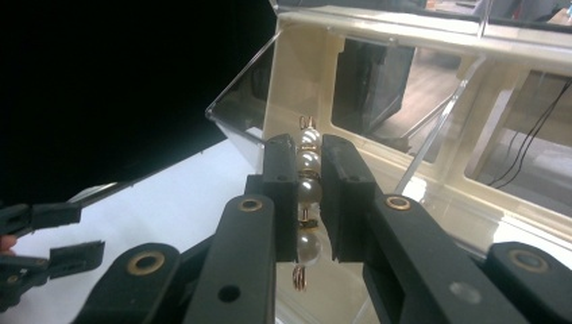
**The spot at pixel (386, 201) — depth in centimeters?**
approx. 7.4 centimetres

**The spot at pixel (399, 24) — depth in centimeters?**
approx. 16.1 centimetres

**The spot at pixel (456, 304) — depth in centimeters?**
approx. 4.5 centimetres

